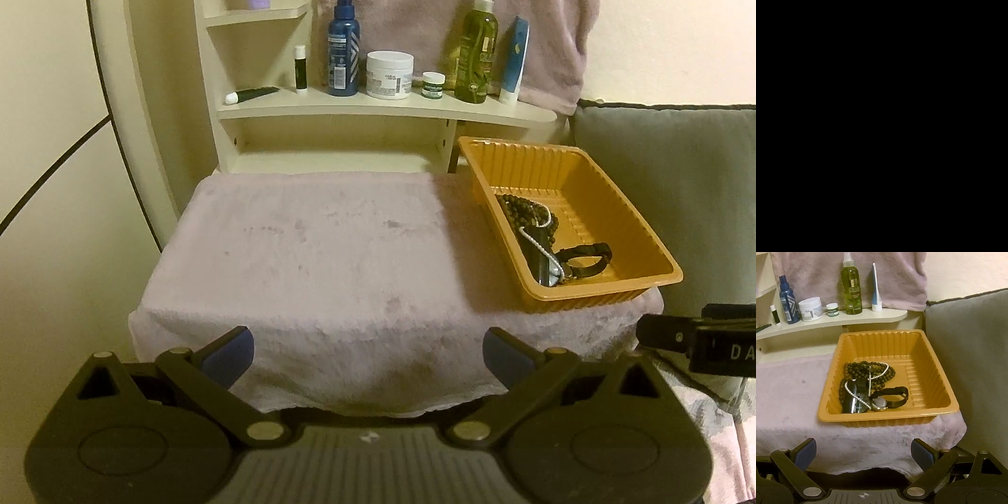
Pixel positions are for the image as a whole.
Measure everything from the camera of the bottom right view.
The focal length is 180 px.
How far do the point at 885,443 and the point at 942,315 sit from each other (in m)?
0.314

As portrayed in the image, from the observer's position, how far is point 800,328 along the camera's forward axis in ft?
1.417

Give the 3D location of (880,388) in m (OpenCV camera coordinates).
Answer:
(-0.004, 0.021, 0.354)

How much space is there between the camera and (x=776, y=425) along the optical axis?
29.7 centimetres

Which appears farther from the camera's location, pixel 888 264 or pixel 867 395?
pixel 888 264

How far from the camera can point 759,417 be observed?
12.15 inches

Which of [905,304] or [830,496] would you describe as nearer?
[830,496]

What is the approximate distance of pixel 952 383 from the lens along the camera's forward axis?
357 millimetres

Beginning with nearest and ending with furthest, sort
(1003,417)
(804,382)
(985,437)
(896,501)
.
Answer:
1. (896,501)
2. (1003,417)
3. (985,437)
4. (804,382)

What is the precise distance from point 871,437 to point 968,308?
1.058 ft

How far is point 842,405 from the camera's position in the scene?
11.70 inches

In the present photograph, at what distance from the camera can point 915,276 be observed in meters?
0.423

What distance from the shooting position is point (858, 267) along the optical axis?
0.404 meters

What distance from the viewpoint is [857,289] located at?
0.413 m

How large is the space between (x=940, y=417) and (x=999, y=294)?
26.2 centimetres

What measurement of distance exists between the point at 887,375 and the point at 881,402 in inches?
3.18

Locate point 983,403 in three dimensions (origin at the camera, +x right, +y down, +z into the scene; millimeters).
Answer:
(188, 42, 285)
